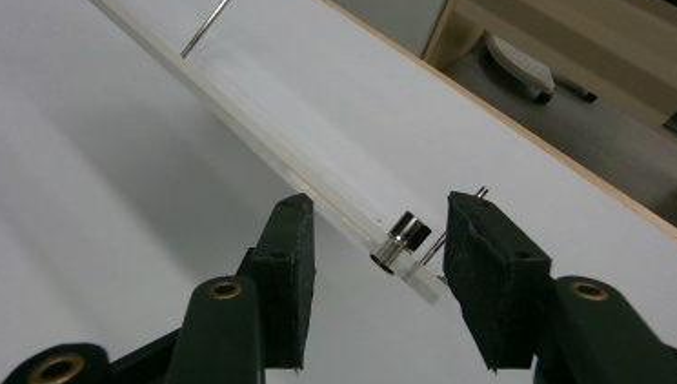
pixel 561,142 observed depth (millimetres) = 1612
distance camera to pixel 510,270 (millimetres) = 71
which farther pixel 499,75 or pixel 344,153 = pixel 499,75
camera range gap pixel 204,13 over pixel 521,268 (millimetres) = 391
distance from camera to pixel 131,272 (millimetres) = 248
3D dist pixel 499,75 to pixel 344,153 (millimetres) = 1749
